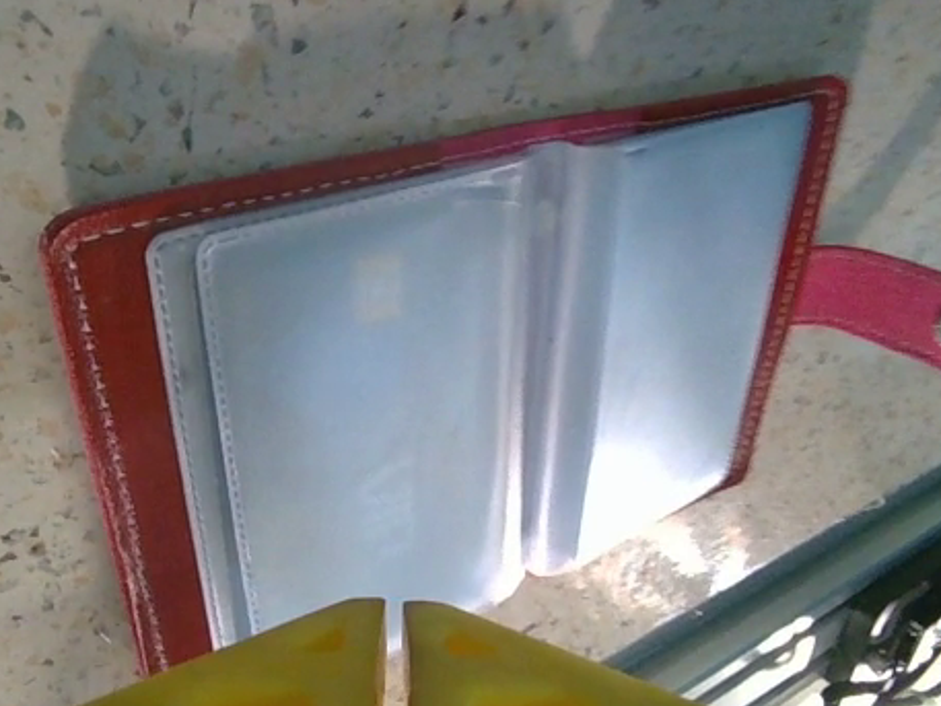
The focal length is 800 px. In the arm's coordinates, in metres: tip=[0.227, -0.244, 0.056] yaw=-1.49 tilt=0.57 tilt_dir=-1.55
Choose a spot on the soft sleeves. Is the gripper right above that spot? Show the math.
Soft sleeves: pixel (363, 433)
Spot straight below the gripper: (257, 471)
Error right in the image ~ 0.018 m
Error up in the image ~ 0.001 m
Image right, in the arm's axes = (cos(yaw), sin(yaw)) = (cos(-1.49), sin(-1.49)) = (0.081, -0.997)
Image up, in the arm's axes = (-sin(yaw), cos(yaw)) = (0.997, 0.081)
Move = error right * image right + error up * image up = 0.018 * (0.081, -0.997) + 0.001 * (0.997, 0.081) = (0.002, -0.018) m
Target = tip + move = (0.227, -0.244) + (0.002, -0.018) = (0.229, -0.262) m
Length of the move = sqrt(0.002**2 + (-0.018)**2) = 0.018 m
Lined up (within 0.02 m)? 0.018 < 0.02, so yes
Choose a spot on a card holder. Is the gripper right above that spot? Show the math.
Card holder: pixel (106, 453)
Spot straight below the gripper: (257, 471)
Error right in the image ~ -0.020 m
Error up in the image ~ 0.010 m
Image right, in the arm's axes = (cos(yaw), sin(yaw)) = (cos(-1.49), sin(-1.49)) = (0.081, -0.997)
Image up, in the arm's axes = (-sin(yaw), cos(yaw)) = (0.997, 0.081)
Move = error right * image right + error up * image up = -0.020 * (0.081, -0.997) + 0.010 * (0.997, 0.081) = (0.008, 0.021) m
Target = tip + move = (0.227, -0.244) + (0.008, 0.021) = (0.235, -0.223) m
Length of the move = sqrt(0.008**2 + 0.021**2) = 0.022 m
Lined up (within 0.02 m)? 0.022 >= 0.02, so no
